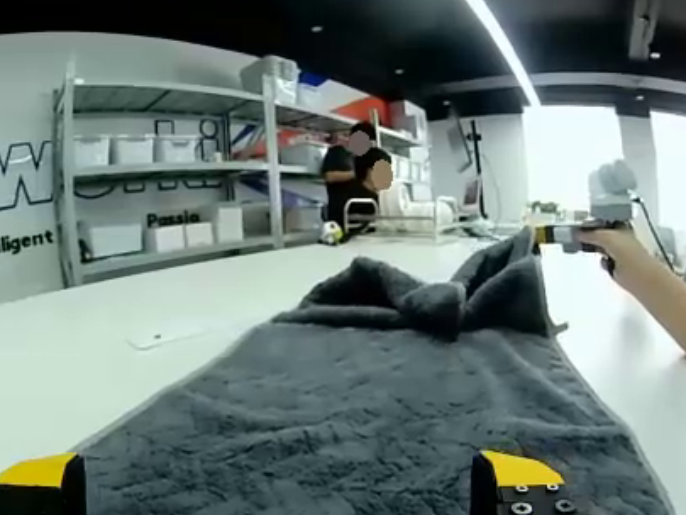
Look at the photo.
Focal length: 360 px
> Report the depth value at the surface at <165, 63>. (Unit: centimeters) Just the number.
251
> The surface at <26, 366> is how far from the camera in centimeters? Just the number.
26
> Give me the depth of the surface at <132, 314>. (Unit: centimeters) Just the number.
48
